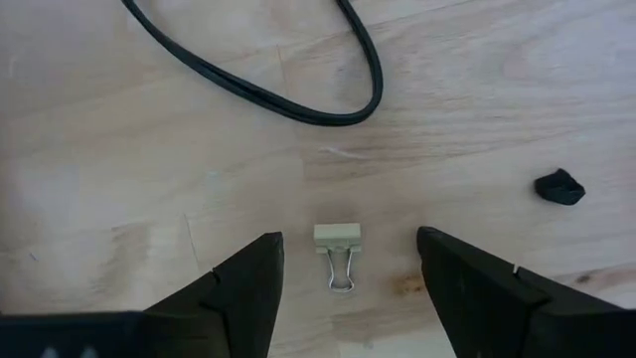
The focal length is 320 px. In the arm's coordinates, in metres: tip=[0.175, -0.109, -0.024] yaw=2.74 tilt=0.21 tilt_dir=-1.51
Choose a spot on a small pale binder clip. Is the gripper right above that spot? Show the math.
Small pale binder clip: at (338, 253)
Going straight down, the gripper lands at: (350, 236)
Gap right in the image ≈ -0.004 m
Gap up in the image ≈ -0.007 m
Image right, in the arm's axes = (cos(yaw), sin(yaw)) = (cos(2.74), sin(2.74)) = (-0.920, 0.391)
Image up, in the arm's axes = (-sin(yaw), cos(yaw)) = (-0.391, -0.920)
Move = gap right × image right + gap up × image up = -0.004 × (-0.920, 0.391) + (-0.007) × (-0.391, -0.920) = (0.006, 0.005) m
Goal = tip + move = (0.175, -0.109) + (0.006, 0.005) = (0.181, -0.104) m
Length of the move = √(0.006² + 0.005²) = 0.008 m
Lined up (within 0.02 m)? 0.008 < 0.02, so yes
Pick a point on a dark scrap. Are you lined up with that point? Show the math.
Dark scrap: at (559, 186)
Going straight down, the gripper lands at: (350, 236)
Gap right in the image ≈ 0.067 m
Gap up in the image ≈ 0.019 m
Image right, in the arm's axes = (cos(yaw), sin(yaw)) = (cos(2.74), sin(2.74)) = (-0.920, 0.391)
Image up, in the arm's axes = (-sin(yaw), cos(yaw)) = (-0.391, -0.920)
Move = gap right × image right + gap up × image up = 0.067 × (-0.920, 0.391) + 0.019 × (-0.391, -0.920) = (-0.069, 0.009) m
Goal = tip + move = (0.175, -0.109) + (-0.069, 0.009) = (0.106, -0.100) m
Length of the move = √((-0.069)² + 0.009²) = 0.070 m
Lined up (within 0.02 m)? 0.070 ≥ 0.02, so no
